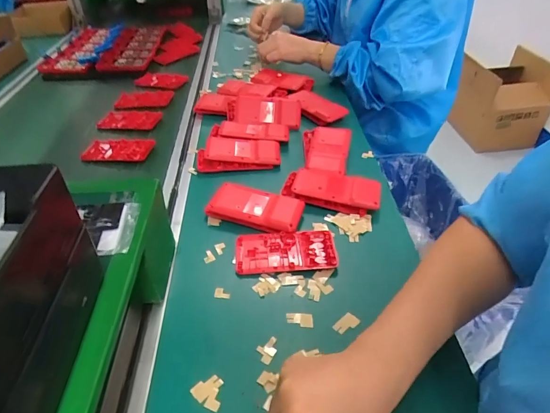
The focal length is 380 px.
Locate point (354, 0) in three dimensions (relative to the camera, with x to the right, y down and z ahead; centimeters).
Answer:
(17.3, -44.7, 82.6)

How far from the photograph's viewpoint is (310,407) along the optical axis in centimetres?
25.5

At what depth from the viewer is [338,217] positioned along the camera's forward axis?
51.6cm

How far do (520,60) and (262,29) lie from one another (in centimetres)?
142.5

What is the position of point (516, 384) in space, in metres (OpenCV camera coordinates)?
(0.152, 0.112, 0.245)

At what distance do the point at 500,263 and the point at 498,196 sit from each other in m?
0.06

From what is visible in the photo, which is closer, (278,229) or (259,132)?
(278,229)

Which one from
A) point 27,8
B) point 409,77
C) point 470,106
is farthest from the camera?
point 470,106

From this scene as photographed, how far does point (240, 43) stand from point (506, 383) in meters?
1.01

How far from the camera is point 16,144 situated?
788 millimetres

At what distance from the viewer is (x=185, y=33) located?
3.701 feet

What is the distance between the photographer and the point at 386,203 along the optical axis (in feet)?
1.70

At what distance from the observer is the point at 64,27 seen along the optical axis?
1.16 m

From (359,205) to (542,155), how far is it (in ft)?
0.75

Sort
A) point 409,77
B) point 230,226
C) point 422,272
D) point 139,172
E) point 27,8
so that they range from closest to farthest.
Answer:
point 422,272
point 230,226
point 139,172
point 409,77
point 27,8

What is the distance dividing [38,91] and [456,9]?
924 mm

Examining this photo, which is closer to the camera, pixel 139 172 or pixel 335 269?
pixel 335 269

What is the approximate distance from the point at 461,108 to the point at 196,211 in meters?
1.53

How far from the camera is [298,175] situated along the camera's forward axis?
551mm

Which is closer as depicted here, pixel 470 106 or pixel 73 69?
pixel 73 69

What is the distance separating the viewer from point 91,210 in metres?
0.36

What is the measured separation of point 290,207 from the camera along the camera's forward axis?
0.51 metres

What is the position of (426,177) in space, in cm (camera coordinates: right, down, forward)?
(33.6, -6.4, 85.4)
